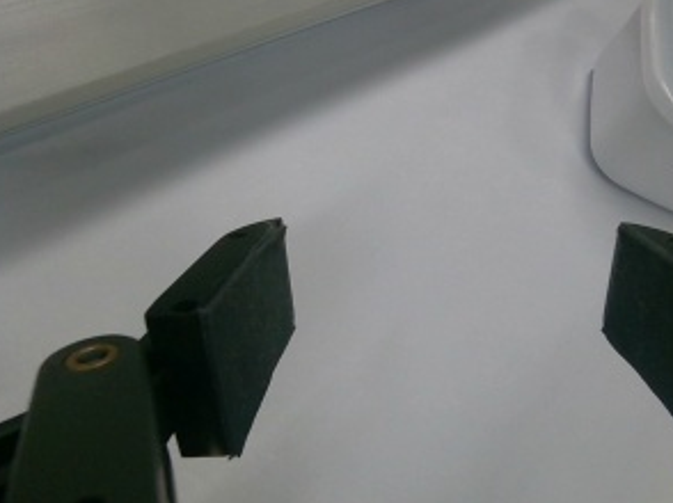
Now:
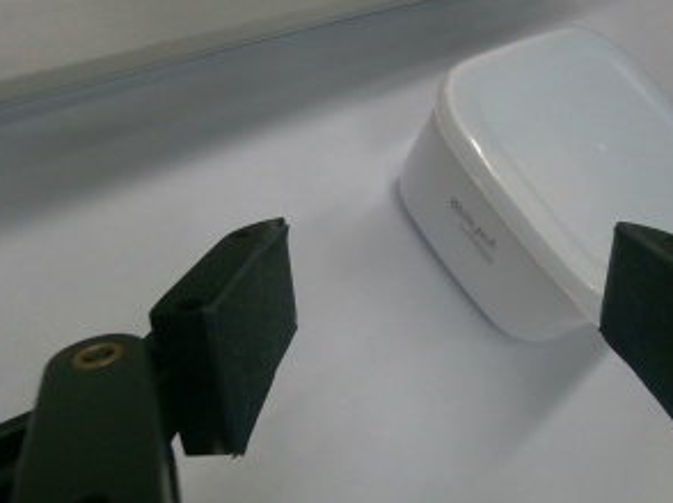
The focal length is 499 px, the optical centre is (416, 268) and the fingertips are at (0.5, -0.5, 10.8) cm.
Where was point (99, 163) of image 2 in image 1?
[112, 177]
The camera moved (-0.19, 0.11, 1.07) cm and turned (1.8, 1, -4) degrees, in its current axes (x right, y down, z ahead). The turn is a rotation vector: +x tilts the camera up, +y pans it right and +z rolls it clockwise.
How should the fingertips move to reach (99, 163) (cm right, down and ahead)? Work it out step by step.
Match in image 1: (112, 177)
Lens distortion: small
Corrected for the turn = (112, 177) rotated by (-1.8, -1, 4) degrees = (108, 171)
Parallax in x = 108 - 99 = 9 px, too small to triangulate
Estimated depth ≈ 18.2 cm
Right of the camera ≈ -11.7 cm
Down from the camera ≈ -3.9 cm
Offset = (right, down, depth) - fingertips = (-11.7, -3.9, 18.2) - (0.5, -0.5, 10.8) = (-12.2, -3.4, 7.4) cm
Would closing now pinch that exact spot? no
